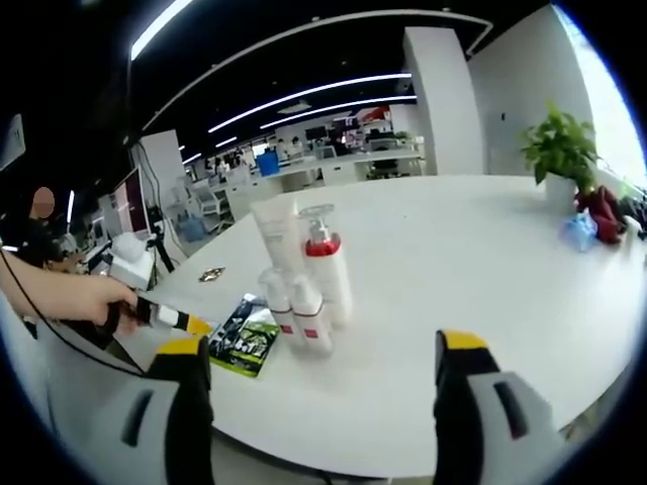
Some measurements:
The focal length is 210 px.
The actual distance between the white squeeze tube at (276, 234) and the point at (334, 249) is close to 7 cm.
Looking through the camera, the white squeeze tube at (276, 234) is about 24 cm away.
The image puts the point at (243, 229) at a depth of 80 cm.
